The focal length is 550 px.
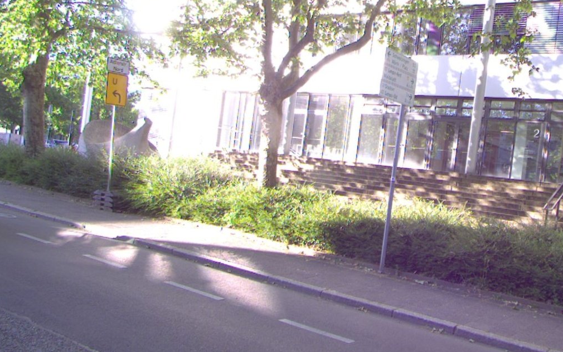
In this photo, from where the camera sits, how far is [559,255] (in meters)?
7.92

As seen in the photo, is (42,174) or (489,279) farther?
(42,174)

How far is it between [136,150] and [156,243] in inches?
291

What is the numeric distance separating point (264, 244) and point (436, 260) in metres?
3.68

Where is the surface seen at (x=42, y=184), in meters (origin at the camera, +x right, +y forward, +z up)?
(-6.51, 16.86, -0.25)

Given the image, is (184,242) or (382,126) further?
(382,126)

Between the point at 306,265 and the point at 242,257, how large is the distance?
1.13m

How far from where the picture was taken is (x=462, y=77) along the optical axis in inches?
868

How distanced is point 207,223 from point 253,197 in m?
1.28

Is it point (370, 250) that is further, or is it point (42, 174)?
point (42, 174)

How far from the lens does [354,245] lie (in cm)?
983

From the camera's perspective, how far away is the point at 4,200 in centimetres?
1460

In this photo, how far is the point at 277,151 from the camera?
12.2 metres

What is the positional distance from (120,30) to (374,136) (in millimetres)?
11721

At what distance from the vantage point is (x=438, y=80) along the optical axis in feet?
74.6

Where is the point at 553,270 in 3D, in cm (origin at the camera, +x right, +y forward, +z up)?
(401, 757, -135)

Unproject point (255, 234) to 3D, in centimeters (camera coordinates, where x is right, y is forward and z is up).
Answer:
(-48, 1144, -115)

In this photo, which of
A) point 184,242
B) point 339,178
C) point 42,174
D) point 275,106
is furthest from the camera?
point 339,178

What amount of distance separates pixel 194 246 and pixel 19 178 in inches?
384

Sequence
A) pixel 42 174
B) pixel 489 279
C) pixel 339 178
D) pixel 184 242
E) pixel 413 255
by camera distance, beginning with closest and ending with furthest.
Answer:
pixel 489 279
pixel 413 255
pixel 184 242
pixel 42 174
pixel 339 178

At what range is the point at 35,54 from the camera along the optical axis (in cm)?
1871

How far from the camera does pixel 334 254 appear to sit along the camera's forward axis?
10.1 m

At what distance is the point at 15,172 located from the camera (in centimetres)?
1806
